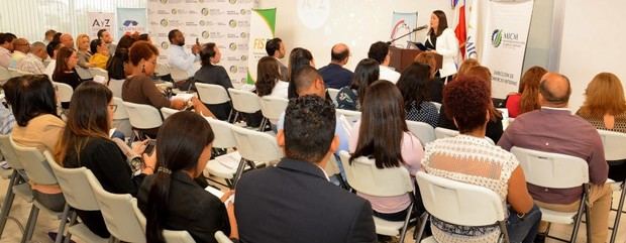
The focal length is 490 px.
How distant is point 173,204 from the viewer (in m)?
1.77

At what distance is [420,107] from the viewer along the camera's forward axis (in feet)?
12.1

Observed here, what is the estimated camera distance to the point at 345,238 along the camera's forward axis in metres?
1.38

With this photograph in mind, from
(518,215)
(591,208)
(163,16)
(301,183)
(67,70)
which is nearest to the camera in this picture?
(301,183)

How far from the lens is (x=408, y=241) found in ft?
11.3

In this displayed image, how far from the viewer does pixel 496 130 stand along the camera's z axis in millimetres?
3453

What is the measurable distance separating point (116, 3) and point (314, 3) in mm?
4962

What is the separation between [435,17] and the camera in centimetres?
661

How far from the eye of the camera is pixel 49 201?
280 cm

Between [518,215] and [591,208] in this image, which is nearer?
[518,215]

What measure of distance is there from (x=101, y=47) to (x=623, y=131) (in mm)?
6941

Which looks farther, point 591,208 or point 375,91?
point 591,208

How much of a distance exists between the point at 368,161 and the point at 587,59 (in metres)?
4.64

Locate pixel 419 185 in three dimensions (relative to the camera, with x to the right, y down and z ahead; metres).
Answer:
(0.51, 0.30, 2.35)

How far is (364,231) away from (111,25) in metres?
10.6

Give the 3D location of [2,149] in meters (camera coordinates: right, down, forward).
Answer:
(-1.92, 0.17, 3.02)

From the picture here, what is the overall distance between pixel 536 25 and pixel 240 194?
5.94m

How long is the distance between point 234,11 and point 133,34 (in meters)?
2.35

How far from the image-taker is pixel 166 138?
1.82 m

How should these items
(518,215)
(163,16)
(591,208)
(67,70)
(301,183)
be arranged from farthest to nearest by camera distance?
1. (163,16)
2. (67,70)
3. (591,208)
4. (518,215)
5. (301,183)

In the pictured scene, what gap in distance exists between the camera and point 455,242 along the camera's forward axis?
234 cm

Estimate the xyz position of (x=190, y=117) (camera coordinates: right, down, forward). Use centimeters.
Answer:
(-48, -2, 192)

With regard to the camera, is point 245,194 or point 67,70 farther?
point 67,70
